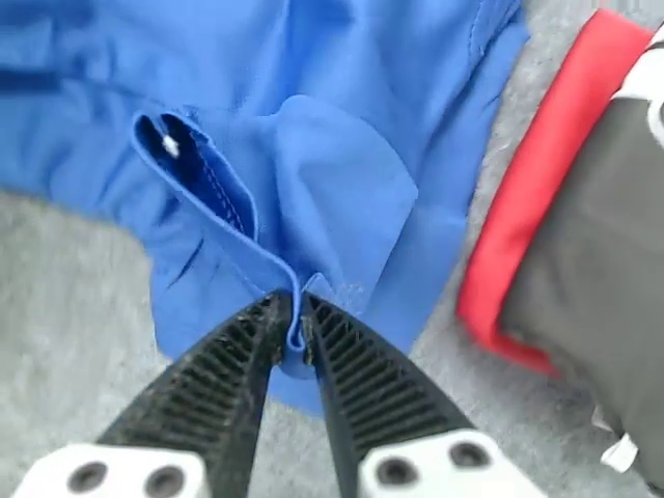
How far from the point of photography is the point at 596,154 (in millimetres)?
181

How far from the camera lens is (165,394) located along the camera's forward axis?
0.09 meters

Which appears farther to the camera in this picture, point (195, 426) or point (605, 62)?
point (605, 62)

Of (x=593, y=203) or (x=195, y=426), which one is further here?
(x=593, y=203)

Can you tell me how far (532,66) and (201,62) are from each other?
0.14 m

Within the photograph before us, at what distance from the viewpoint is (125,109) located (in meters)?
0.18

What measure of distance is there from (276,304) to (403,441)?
5.5 cm

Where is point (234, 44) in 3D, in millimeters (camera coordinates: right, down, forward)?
(-35, -77, 183)

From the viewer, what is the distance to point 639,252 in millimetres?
173

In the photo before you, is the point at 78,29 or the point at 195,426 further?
the point at 78,29

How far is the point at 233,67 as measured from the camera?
18.5 centimetres

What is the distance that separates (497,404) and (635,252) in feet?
0.31

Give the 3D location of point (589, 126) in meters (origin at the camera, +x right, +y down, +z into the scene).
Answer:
(0.109, -0.048, 0.196)

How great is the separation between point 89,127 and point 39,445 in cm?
13.3

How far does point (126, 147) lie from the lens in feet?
0.60

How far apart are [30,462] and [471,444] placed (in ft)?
0.65

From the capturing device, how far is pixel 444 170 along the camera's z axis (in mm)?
206

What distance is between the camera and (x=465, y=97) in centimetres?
20.5

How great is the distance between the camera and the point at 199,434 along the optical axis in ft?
0.28

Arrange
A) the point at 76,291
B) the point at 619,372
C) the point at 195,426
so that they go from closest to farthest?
the point at 195,426 → the point at 619,372 → the point at 76,291

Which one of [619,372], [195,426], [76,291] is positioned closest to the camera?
[195,426]

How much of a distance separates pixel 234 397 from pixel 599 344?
0.447ft

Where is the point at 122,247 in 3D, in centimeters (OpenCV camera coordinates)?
(-8.3, 0.2, 19.2)
